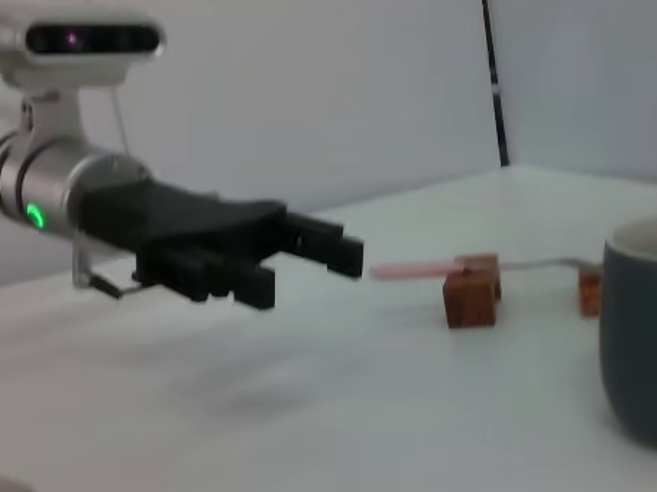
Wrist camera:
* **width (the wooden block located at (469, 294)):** 30 mm
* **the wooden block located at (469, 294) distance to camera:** 525 mm
